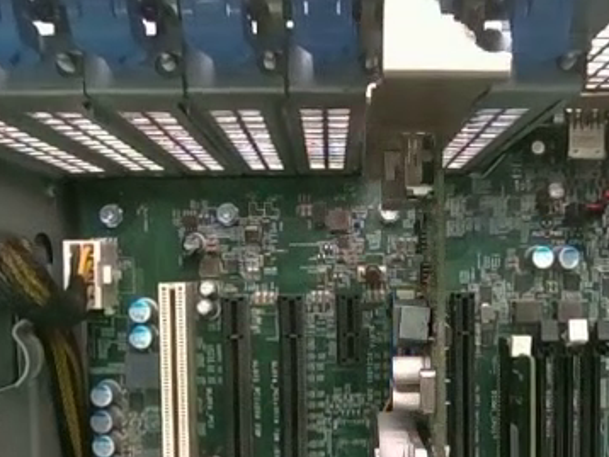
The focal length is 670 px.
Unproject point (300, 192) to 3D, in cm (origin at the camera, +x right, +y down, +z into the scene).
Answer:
(-0.1, -1.3, 24.8)

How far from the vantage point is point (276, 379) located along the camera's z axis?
0.242 metres

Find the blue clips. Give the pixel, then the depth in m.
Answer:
(213, 21), 0.128 m

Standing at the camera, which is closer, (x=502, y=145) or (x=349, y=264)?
(x=502, y=145)

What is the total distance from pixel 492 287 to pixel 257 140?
108 millimetres

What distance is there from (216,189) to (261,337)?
0.056m

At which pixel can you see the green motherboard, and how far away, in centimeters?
[315,253], 24.6 centimeters

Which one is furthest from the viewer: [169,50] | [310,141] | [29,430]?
[29,430]

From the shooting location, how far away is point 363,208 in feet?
0.809

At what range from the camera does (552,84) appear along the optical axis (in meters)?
0.139

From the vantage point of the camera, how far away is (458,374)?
0.237m

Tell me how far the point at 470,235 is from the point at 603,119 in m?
0.060

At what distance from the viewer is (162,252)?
0.813 ft

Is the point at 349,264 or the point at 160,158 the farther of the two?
the point at 349,264

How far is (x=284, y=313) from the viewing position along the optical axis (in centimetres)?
24.0

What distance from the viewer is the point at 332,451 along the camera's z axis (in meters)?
0.239

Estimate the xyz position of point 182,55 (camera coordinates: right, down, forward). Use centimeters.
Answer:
(-2.4, -3.4, 14.0)

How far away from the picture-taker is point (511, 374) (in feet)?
0.749

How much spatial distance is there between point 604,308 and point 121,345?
178 millimetres
